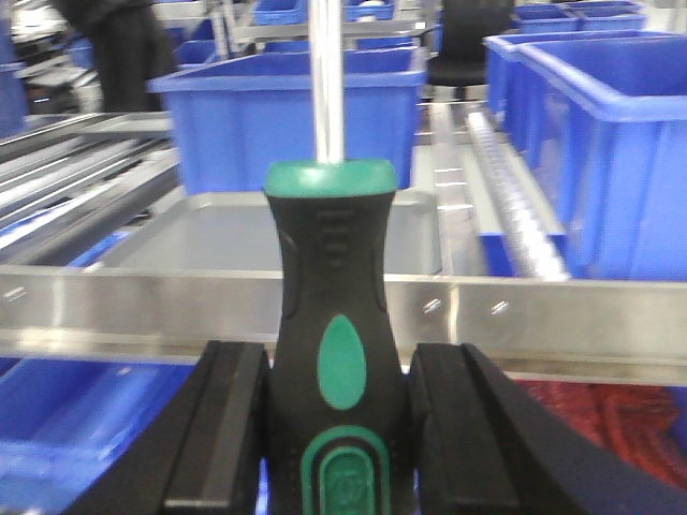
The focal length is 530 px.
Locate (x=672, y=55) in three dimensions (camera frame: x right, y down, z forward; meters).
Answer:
(0.485, -0.271, 0.783)

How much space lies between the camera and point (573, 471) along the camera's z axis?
0.226 feet

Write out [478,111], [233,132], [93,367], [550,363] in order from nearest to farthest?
[550,363] < [233,132] < [93,367] < [478,111]

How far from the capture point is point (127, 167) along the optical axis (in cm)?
111.4

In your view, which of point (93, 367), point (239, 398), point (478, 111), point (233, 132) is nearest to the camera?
point (239, 398)

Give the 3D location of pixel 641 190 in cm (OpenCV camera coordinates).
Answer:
(24.4, -4.0, 43.6)

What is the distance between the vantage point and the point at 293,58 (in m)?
1.054

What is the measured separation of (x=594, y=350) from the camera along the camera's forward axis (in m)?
0.454

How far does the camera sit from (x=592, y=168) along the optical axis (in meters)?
0.463

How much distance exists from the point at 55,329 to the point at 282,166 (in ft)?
1.608

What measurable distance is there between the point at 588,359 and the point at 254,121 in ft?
1.523

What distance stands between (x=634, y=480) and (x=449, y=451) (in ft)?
0.081

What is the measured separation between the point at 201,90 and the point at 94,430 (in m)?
0.604

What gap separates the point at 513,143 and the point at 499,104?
24.4cm

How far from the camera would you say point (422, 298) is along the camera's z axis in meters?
0.448

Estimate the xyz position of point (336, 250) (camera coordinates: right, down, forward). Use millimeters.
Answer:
(-1, 2, 106)

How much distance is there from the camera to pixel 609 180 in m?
0.440

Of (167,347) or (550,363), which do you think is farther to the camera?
(167,347)

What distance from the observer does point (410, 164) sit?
2.251 feet

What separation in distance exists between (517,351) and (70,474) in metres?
0.766

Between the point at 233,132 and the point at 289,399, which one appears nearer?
the point at 289,399

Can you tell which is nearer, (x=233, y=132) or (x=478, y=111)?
(x=233, y=132)

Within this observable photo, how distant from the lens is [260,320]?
0.474 meters
